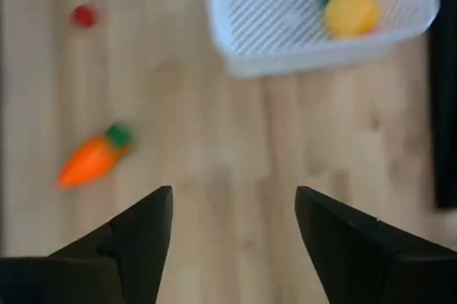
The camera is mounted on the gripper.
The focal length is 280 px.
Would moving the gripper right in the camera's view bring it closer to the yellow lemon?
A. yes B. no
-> A. yes
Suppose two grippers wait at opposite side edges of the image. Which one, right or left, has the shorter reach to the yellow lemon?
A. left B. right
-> B. right
